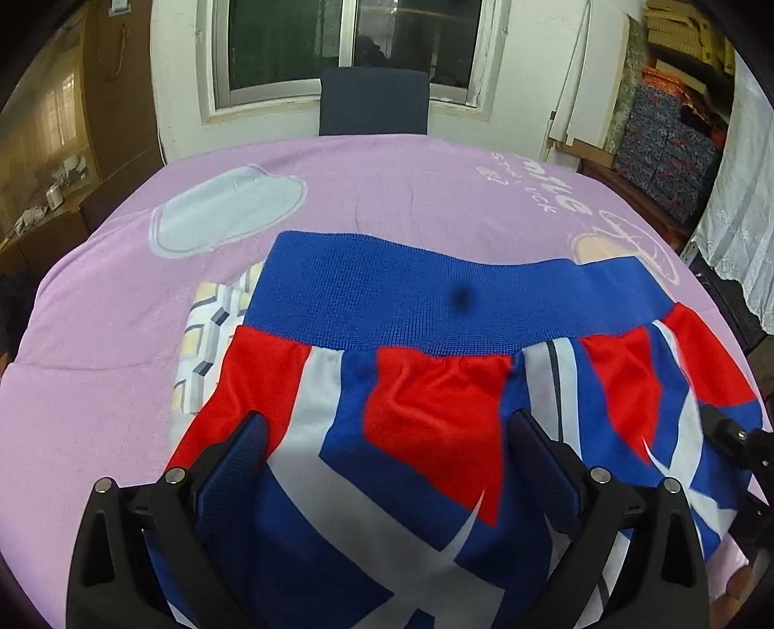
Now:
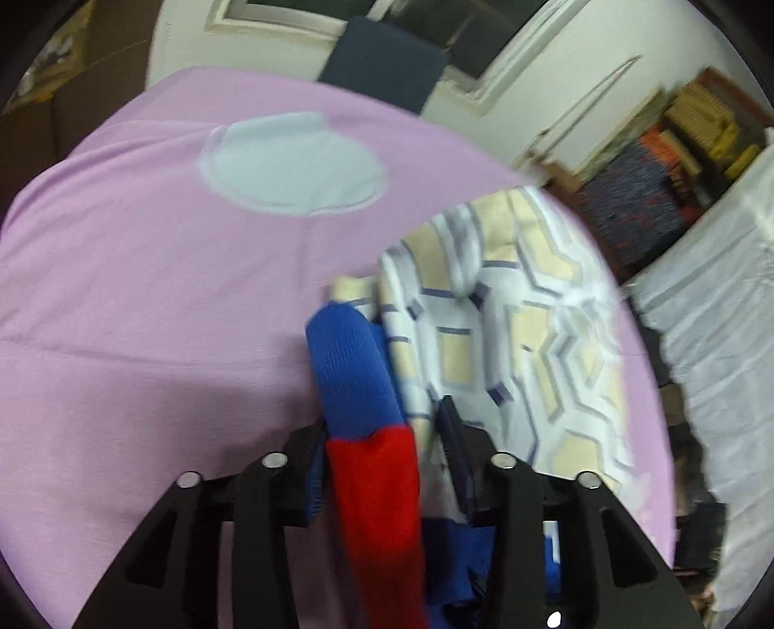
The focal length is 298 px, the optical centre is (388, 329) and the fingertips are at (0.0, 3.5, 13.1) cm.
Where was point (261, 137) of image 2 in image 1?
[196, 201]
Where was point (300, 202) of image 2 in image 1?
[214, 240]
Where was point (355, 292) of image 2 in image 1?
[208, 293]
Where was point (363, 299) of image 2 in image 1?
[212, 297]
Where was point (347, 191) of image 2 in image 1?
[259, 218]
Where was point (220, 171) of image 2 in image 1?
[160, 236]
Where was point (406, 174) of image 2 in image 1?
[332, 187]
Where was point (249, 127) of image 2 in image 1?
[188, 195]
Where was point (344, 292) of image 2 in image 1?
[200, 294]
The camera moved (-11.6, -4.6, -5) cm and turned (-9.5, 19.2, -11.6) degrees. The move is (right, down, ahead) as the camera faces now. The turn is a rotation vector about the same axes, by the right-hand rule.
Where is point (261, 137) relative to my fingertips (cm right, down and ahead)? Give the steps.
In image 1: (196, 201)
Lens distortion: too large to triangulate
Estimated depth ~ 18.3 cm
Right of the camera ~ -10.0 cm
Down from the camera ~ -15.1 cm
Offset = (right, down, depth) - fingertips = (-10.0, -15.1, 18.3) - (0.0, 3.5, 13.1) = (-10.0, -18.6, 5.2) cm
Between the fingers? no
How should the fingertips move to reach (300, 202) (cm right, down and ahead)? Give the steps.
In image 1: (214, 240)
Lens distortion: too large to triangulate
Estimated depth ~ 17.7 cm
Right of the camera ~ -5.8 cm
Down from the camera ~ -8.3 cm
Offset = (right, down, depth) - fingertips = (-5.8, -8.3, 17.7) - (0.0, 3.5, 13.1) = (-5.8, -11.8, 4.6) cm
Between the fingers? no
